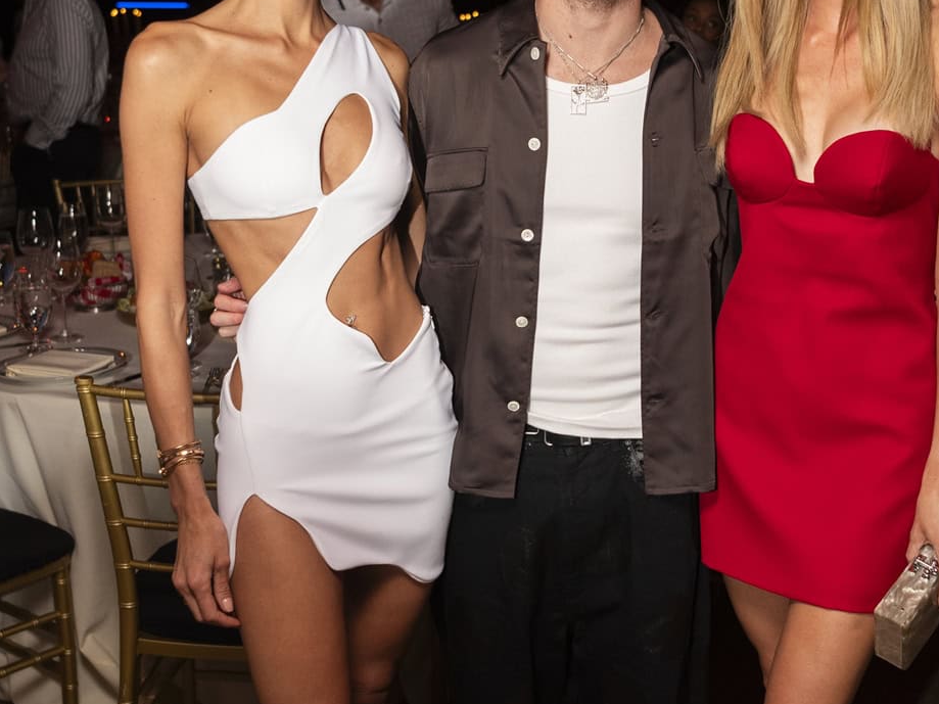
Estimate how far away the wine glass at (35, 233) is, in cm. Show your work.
Endpoints: (34, 207), (34, 253)
True span ≈ 11.9 cm
Span in pixels = 253 − 207 = 46 px
Focal length ≈ 1310 px
Depth = focal length × true span / span in pixels = 1310 × 11.9 / 46 = 338.9 cm
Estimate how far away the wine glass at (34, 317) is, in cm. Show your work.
Endpoints: (32, 280), (33, 353)
True span ≈ 16.6 cm
Span in pixels = √((33 − 32)² + (353 − 280)²) = 73 px
Depth = focal length × true span / span in pixels = 1310 × 16.6 / 73 = 297.9 cm
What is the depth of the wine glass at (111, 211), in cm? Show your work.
Endpoints: (107, 180), (111, 235)
True span ≈ 16.9 cm
Span in pixels = √((111 − 107)² + (235 − 180)²) = 55 px
Depth = focal length × true span / span in pixels = 1310 × 16.9 / 55 = 402.5 cm
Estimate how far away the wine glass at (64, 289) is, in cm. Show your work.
Endpoints: (69, 228), (64, 345)
True span ≈ 28.4 cm
Span in pixels = √((69 − 64)² + (345 − 228)²) = 117 px
Depth = focal length × true span / span in pixels = 1310 × 28.4 / 117 = 318.0 cm
